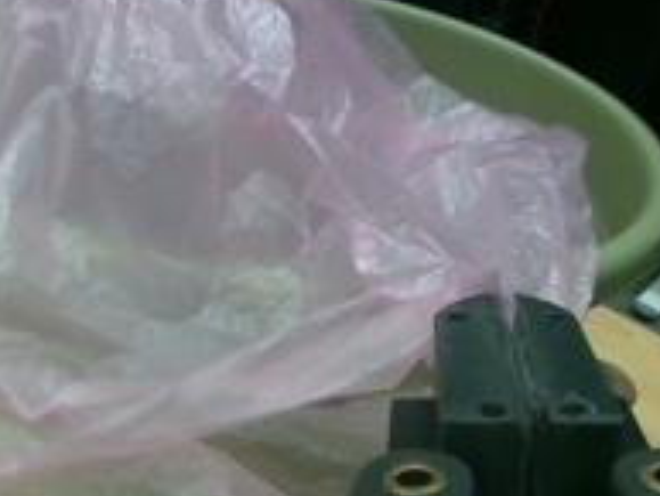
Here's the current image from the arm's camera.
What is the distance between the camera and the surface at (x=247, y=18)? 17.0cm.
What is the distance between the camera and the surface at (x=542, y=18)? 200.2cm.
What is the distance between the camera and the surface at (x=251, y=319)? 13.5cm.
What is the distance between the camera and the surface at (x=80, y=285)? 13.7cm.
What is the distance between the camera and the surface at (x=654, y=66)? 156.7cm.
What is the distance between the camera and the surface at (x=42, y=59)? 15.6cm.
